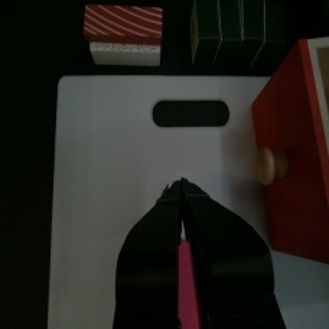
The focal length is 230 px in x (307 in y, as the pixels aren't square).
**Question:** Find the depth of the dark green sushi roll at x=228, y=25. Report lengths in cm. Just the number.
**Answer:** 21.4

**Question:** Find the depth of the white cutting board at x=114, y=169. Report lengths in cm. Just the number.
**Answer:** 22.2

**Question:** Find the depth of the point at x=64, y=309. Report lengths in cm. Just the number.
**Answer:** 20.2

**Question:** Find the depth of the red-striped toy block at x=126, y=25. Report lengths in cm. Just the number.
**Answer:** 21.5

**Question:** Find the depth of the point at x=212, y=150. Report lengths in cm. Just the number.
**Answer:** 23.0

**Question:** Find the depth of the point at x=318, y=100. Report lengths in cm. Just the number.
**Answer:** 14.8

